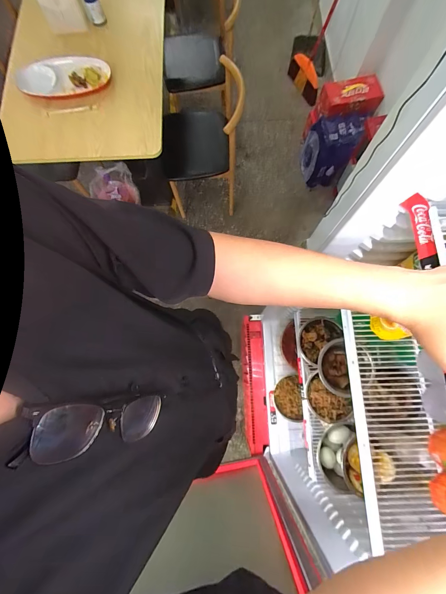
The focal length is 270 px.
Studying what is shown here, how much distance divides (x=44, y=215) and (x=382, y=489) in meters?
0.88

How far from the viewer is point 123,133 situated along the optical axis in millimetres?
972

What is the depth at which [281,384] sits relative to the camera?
100.8 centimetres

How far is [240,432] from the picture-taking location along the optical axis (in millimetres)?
1340

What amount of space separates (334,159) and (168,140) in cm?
89.2

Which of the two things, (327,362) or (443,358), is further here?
(327,362)

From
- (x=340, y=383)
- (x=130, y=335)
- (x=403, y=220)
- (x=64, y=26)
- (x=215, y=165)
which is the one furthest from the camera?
(x=215, y=165)

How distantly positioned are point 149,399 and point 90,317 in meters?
0.10

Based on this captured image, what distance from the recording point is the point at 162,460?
0.30 metres

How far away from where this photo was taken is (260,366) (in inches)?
46.81

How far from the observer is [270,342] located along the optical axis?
113.8 centimetres

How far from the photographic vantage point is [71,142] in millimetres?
946

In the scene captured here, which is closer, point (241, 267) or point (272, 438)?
point (241, 267)

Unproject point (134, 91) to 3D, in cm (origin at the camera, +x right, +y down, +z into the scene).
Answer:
(-34.1, -78.9, 105.3)

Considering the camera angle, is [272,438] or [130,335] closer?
[130,335]

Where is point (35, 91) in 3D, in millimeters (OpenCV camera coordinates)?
(-638, -698, 933)

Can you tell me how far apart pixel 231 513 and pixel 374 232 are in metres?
0.90

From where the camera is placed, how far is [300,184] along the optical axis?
5.485 ft

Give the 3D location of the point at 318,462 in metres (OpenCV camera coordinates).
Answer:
(0.261, 0.453, 0.751)

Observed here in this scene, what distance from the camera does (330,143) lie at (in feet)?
4.73

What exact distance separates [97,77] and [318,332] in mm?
1133

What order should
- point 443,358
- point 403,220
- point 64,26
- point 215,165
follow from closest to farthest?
point 443,358, point 403,220, point 64,26, point 215,165

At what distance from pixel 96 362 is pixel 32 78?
1.18 meters
